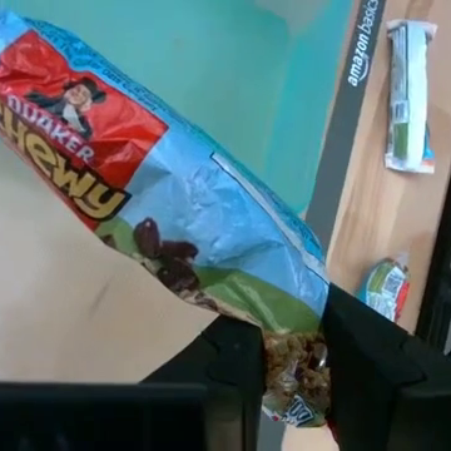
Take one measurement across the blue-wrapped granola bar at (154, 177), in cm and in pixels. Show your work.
Actual size: about 3.4 cm
Edges: (95, 235), (203, 131)
Size in the image = sqrt((203 - 95)^2 + (235 - 131)^2) = 150 px
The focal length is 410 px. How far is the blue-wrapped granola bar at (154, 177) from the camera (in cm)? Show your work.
Distance from the camera = focal length * actual size / size in the image = 410 * 3.4 / 150 = 9.3 cm
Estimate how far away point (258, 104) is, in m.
0.30
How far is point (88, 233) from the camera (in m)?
0.24
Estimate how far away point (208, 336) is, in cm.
7.4
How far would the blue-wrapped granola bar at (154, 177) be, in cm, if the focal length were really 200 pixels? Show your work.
Distance from the camera = focal length * actual size / size in the image = 200 * 3.4 / 150 = 4.5 cm
